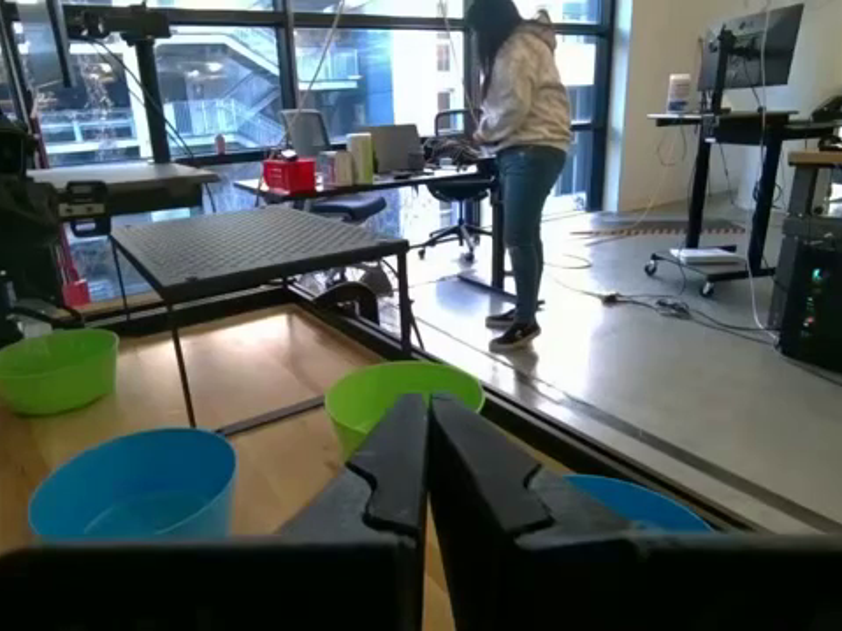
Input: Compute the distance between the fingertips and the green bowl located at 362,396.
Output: 0.369 meters
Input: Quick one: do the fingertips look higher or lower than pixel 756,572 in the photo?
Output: higher
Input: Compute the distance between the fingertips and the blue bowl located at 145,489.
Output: 0.348 meters
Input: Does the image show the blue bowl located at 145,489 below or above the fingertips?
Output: below
